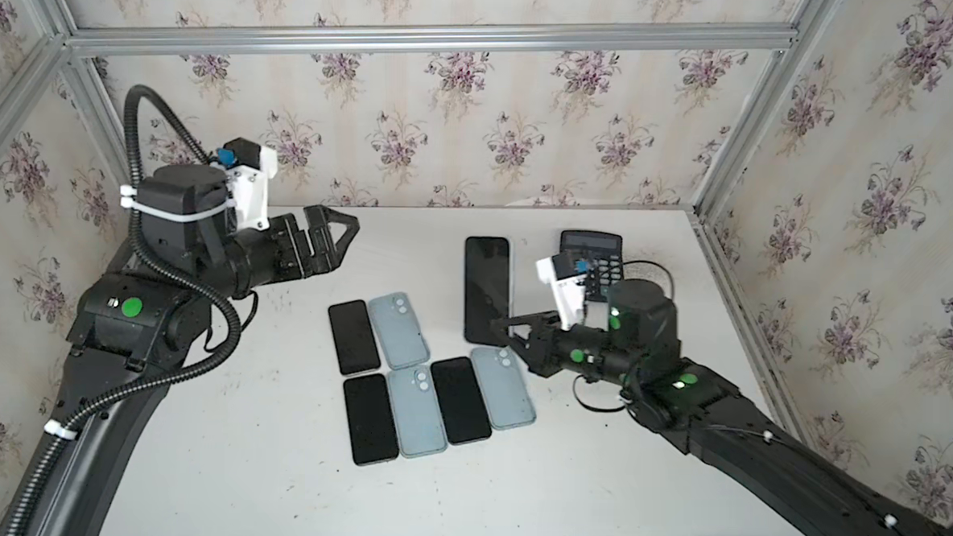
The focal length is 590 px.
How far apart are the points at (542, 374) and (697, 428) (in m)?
0.178
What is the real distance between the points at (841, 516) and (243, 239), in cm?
54.7
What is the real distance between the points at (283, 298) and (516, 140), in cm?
55.8
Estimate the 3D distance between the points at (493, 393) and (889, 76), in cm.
73.8
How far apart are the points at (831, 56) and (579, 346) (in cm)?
69.8
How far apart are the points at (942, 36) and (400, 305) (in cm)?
85.8
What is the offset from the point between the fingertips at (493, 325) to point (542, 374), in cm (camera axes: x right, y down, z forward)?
4.5, 4.8, -9.1
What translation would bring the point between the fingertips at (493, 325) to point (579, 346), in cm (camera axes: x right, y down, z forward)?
8.7, 1.5, -9.4
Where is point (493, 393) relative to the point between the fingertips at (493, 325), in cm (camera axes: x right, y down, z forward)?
2.4, 12.7, 17.5
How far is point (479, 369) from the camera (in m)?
0.992
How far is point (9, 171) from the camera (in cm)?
85.8
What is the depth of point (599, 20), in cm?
101.3
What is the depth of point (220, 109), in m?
1.127
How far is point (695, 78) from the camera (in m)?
1.086
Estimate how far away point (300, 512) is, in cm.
84.0
